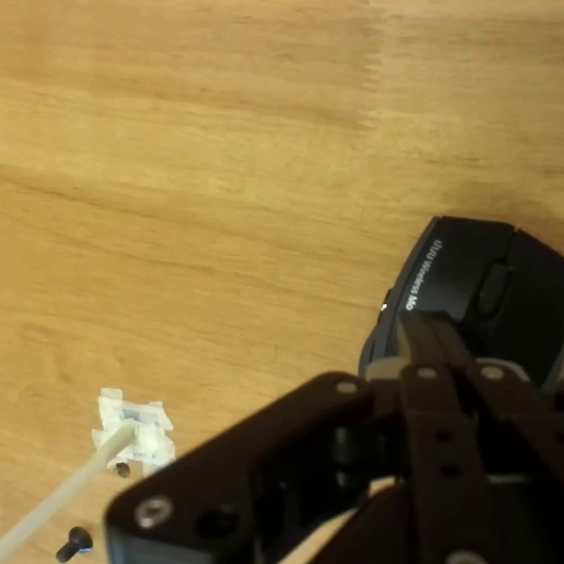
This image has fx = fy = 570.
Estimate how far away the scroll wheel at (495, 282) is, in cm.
18.0
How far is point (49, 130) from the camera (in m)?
0.255
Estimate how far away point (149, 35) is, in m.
0.227
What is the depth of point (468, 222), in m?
0.192
